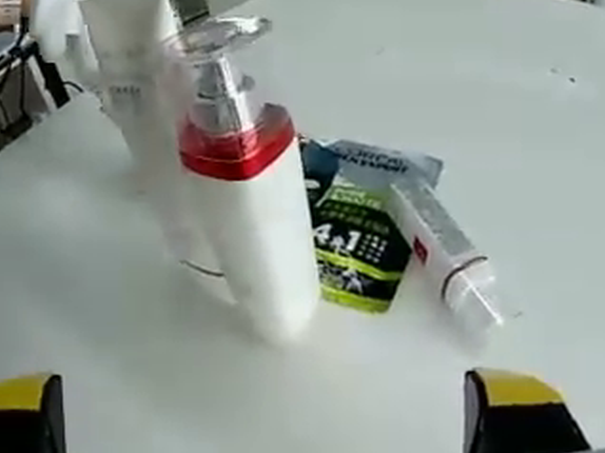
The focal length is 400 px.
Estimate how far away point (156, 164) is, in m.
0.18
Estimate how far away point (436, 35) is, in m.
0.53
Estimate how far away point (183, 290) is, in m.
0.26
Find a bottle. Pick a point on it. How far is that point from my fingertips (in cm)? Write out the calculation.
Where the fingertips would meet: pixel (299, 363), depth: about 12.8 cm
Bottle: pixel (238, 143), depth: about 14.1 cm
Ahead = object depth - fingertip depth = 14.1 - 12.8 = 1.3 cm
Right of the fingertips: about -2.1 cm
Down from the fingertips: about -7.5 cm
Straight-line distance = sqrt(ahead^2 + right^2 + down^2) = sqrt(1.3^2 + (-2.1)^2 + (-7.5)^2) = 7.9 cm
